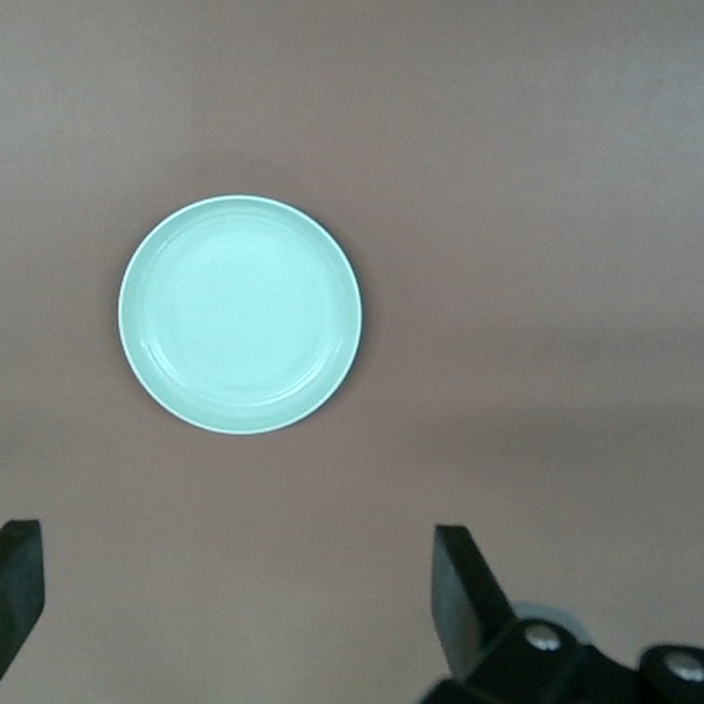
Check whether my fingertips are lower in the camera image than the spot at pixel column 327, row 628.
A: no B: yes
A

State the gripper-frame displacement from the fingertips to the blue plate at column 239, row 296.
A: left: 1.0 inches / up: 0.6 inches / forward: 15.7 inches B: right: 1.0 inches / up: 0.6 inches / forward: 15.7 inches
A

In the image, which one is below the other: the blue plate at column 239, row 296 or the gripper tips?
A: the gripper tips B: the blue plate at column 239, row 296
A

